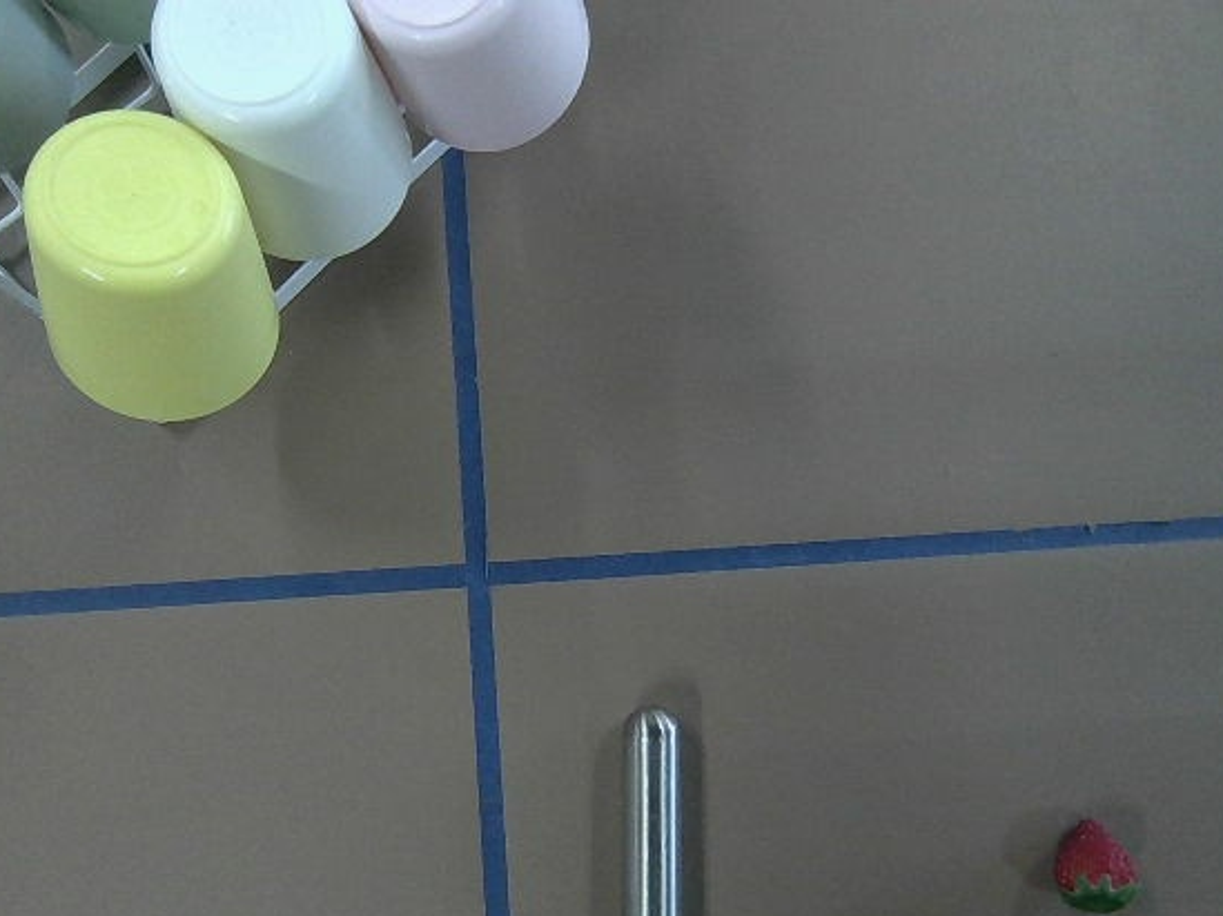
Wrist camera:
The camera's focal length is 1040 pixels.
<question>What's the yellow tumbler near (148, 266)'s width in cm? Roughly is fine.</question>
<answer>6</answer>
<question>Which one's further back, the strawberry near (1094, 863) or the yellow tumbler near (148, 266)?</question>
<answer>strawberry</answer>
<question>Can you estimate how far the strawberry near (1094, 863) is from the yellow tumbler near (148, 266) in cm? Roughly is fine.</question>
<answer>40</answer>
